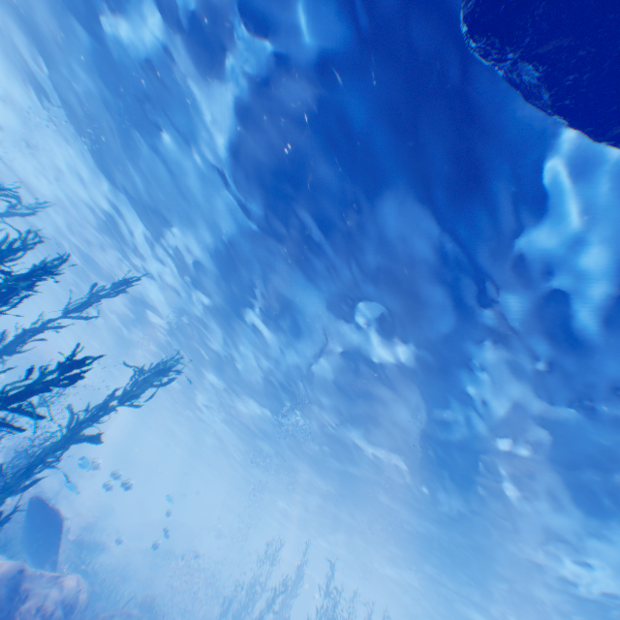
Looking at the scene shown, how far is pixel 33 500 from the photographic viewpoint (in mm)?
11266

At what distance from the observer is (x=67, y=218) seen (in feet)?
67.3

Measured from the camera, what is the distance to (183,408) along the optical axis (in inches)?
1348

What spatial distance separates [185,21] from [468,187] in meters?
9.01

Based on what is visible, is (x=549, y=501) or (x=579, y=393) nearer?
(x=579, y=393)

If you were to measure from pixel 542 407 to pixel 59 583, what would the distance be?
15501 millimetres

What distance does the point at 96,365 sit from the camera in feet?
151

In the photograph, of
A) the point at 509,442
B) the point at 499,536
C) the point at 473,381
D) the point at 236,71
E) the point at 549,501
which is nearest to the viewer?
the point at 236,71

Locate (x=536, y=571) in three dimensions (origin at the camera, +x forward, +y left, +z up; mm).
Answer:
(16328, -11914, -13751)

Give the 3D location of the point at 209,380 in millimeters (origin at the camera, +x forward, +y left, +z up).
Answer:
(24719, 7995, -5600)

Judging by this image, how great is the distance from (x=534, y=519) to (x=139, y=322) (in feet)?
90.6

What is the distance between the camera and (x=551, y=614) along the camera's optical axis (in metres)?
18.3

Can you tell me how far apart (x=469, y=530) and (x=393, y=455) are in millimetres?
6292

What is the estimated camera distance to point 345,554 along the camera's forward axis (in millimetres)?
35656

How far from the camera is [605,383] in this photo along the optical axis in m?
8.60

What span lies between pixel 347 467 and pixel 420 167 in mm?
19387

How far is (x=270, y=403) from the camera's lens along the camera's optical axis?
21.2 m

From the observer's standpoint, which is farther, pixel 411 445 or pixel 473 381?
pixel 411 445

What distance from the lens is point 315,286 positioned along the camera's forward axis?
12250 mm

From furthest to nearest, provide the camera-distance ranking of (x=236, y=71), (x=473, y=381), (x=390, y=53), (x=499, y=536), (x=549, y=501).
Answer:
(x=499, y=536)
(x=549, y=501)
(x=473, y=381)
(x=236, y=71)
(x=390, y=53)

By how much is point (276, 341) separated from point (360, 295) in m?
6.38

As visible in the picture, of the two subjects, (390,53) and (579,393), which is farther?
(579,393)

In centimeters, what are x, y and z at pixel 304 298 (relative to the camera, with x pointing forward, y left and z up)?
(1302, 22, 47)
